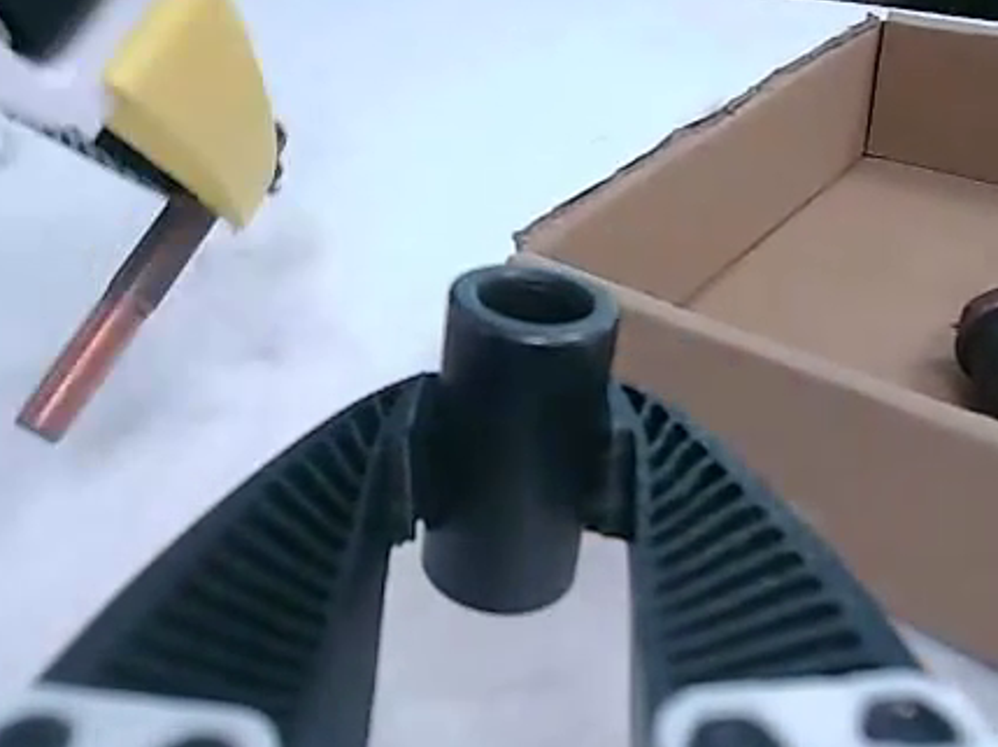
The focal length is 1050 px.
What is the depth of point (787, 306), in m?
0.24
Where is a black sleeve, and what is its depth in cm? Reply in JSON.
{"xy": [524, 431], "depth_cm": 11.2}
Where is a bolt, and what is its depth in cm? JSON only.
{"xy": [117, 326], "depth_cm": 19.0}
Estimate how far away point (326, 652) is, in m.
0.09
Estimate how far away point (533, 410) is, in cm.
11.1
